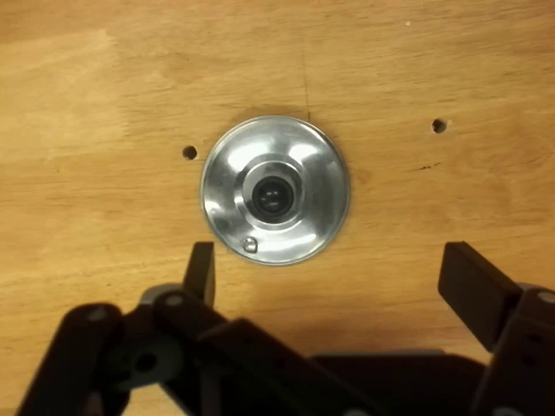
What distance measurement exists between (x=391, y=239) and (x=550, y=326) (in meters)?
0.181

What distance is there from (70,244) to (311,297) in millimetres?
170

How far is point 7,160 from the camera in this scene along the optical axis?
0.926 ft

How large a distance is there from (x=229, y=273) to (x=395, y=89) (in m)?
0.160

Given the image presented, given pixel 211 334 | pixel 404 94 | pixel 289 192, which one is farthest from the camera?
pixel 404 94

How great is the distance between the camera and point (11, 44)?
27.2 cm

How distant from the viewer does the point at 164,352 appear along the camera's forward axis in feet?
0.359

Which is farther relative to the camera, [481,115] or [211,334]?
[481,115]

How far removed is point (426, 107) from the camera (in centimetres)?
27.0

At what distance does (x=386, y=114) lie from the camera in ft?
0.888

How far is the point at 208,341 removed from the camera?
89 mm

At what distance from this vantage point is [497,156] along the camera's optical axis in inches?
10.71

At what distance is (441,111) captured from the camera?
270 mm

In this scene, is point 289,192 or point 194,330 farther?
point 289,192

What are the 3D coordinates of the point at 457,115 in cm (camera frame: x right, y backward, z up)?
(11.1, -27.0, 5.8)

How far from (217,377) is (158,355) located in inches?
1.06

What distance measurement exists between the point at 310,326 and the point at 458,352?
0.326 ft

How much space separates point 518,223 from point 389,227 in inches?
3.14

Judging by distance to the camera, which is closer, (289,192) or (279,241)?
(289,192)

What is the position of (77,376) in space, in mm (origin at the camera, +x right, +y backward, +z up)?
(-40, -82, -34)

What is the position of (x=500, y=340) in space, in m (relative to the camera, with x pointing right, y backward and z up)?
(0.048, -0.094, -0.029)

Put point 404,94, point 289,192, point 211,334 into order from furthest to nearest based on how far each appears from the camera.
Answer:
1. point 404,94
2. point 289,192
3. point 211,334

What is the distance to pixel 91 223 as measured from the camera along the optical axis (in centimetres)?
28.6
